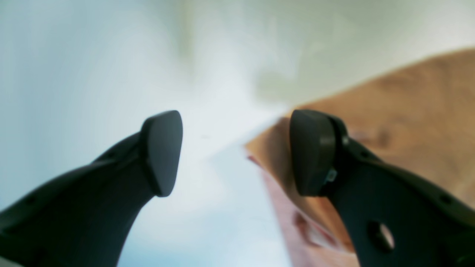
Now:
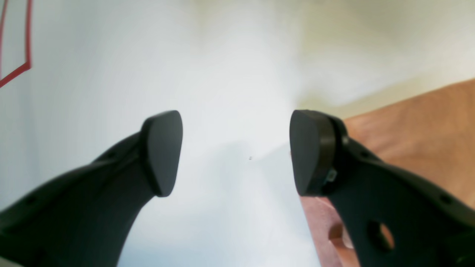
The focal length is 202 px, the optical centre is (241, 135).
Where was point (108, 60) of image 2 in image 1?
[43, 24]
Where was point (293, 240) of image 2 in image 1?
[257, 226]
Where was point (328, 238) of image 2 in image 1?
[295, 222]
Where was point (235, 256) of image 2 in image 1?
[194, 247]
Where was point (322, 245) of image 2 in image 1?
[288, 231]
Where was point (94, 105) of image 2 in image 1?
[29, 79]
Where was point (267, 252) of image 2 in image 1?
[228, 241]
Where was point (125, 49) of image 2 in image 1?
[62, 10]
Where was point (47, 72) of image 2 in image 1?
out of view
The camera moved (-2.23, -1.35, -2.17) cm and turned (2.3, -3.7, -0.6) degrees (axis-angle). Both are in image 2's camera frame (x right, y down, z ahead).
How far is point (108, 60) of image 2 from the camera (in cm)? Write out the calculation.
Same point in image 1: (43, 24)
Lens distortion: too large to triangulate
Estimated depth ≈ 21.0 cm
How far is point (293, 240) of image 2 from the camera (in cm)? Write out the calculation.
Same point in image 1: (257, 226)
Lens distortion: small
Without the rotation = (257, 226) rotated by (-2.3, 3.7, 0.6) degrees = (270, 237)
Disparity in x = 270 − 293 = -23 px
Pixels from centre = 270 − 241 = 29 px
Depth = (focal length × move right − pixels from centre × move ahead) / disparity = (202 × (-2.23) − 29 × (-2.17)) / (-23) = (-450.46 − (-62.93)) / (-23) = -387.53 / (-23) = 16.8 cm
